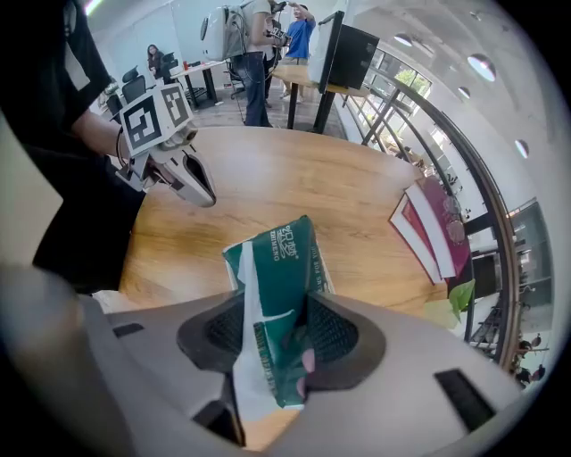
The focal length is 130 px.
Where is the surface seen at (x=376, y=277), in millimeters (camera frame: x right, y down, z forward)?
(212, 120, 263)

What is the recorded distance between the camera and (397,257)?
0.925 ft

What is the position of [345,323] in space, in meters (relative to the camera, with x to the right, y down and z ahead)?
(0.031, 0.050, 0.055)

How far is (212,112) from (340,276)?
275.2 cm

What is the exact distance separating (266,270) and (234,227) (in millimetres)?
212

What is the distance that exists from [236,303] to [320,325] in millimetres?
56

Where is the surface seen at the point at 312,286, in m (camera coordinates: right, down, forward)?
(0.022, 0.047, 0.098)

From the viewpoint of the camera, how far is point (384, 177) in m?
0.369

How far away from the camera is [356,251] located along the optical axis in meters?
0.281

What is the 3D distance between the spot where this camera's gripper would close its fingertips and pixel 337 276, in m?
0.202

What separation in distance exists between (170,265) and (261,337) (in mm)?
281

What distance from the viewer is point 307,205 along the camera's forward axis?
1.014 feet

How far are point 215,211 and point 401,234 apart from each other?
0.482 m

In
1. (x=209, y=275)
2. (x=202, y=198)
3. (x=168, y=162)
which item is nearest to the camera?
(x=168, y=162)

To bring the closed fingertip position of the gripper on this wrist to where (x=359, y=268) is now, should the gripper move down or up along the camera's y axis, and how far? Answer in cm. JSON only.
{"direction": "down", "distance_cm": 4.3}

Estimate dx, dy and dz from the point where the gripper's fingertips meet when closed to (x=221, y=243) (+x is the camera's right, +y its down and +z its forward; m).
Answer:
(-0.124, -0.015, 0.161)

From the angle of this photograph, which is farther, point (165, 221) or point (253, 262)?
point (165, 221)

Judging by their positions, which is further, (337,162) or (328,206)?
(337,162)

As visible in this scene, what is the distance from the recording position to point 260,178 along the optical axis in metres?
0.326

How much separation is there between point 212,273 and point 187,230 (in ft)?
0.384

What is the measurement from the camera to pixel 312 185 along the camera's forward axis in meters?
0.330

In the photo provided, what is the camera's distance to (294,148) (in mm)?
373

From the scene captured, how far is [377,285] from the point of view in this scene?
0.843 ft

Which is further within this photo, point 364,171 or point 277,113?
point 277,113

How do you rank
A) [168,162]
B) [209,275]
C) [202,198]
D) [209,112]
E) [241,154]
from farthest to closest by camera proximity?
[209,112] → [241,154] → [209,275] → [202,198] → [168,162]

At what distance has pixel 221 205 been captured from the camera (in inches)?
11.63

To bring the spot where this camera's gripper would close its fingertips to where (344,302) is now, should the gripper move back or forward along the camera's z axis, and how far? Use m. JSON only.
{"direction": "back", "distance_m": 0.034}
